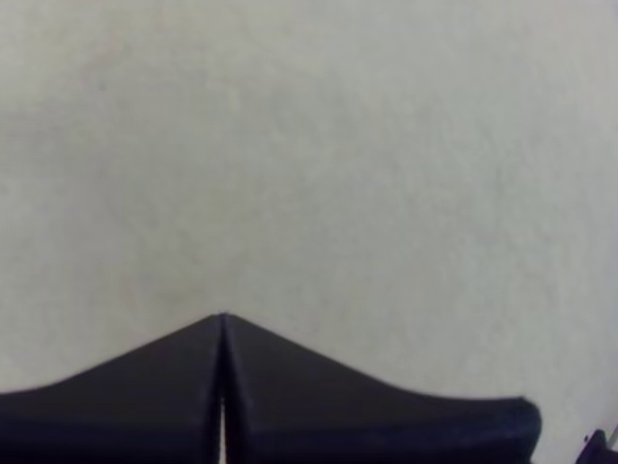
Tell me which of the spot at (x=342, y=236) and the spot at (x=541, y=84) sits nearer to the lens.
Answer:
The spot at (x=342, y=236) is nearer.
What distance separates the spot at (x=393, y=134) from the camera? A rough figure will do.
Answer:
I'd say 24 cm.
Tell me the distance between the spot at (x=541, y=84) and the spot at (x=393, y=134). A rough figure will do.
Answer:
The distance is about 16 cm.
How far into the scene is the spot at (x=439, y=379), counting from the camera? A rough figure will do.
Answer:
The depth is 25 cm.
